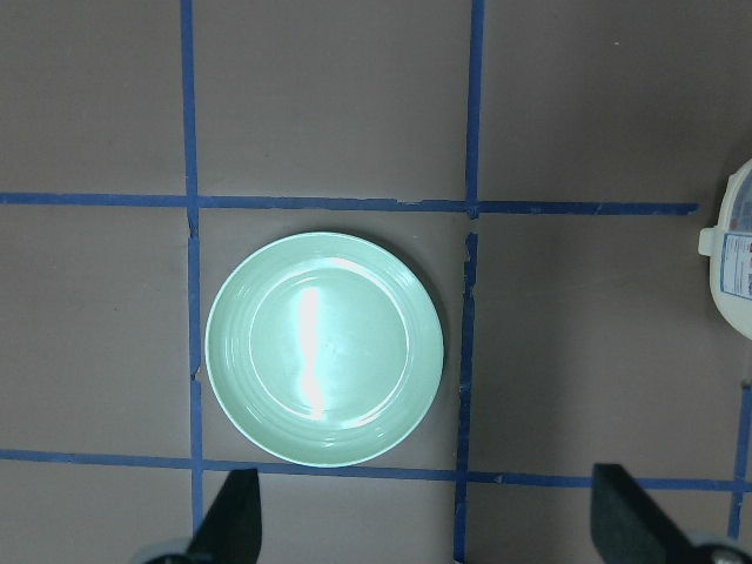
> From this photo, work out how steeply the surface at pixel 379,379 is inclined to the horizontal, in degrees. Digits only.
1
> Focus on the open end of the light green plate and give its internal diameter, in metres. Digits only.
0.19
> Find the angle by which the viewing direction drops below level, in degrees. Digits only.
82
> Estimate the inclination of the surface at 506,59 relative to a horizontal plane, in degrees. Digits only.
0
